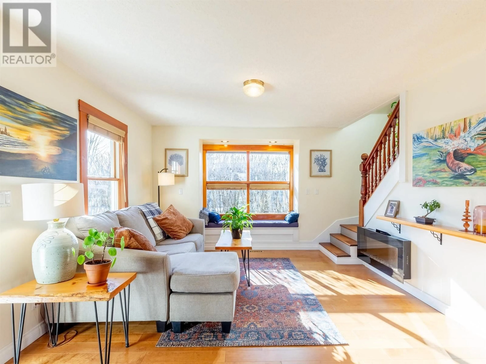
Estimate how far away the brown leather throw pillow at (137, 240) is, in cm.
197.8
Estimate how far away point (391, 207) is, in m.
2.861
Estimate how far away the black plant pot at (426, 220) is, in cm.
226.6
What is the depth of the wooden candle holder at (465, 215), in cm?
192.6
